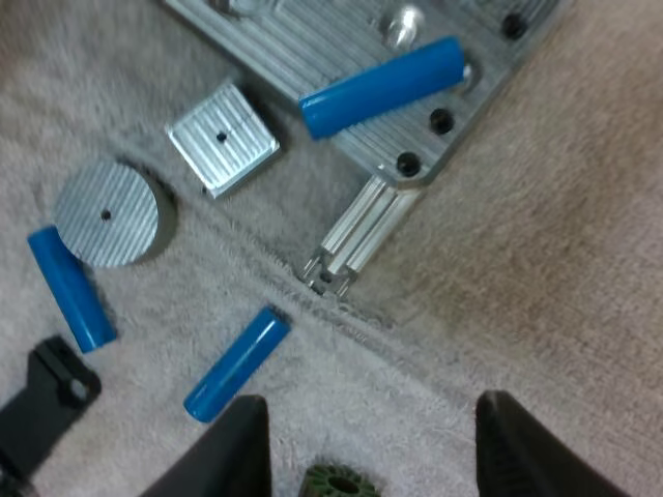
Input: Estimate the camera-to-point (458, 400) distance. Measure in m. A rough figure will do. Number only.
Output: 0.33
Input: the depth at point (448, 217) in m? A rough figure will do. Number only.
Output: 0.32
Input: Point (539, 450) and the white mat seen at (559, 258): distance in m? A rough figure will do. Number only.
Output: 0.25
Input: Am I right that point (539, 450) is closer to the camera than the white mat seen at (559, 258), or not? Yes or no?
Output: yes
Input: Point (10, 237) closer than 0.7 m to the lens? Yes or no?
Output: yes
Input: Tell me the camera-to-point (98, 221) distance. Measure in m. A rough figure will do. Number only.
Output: 0.30
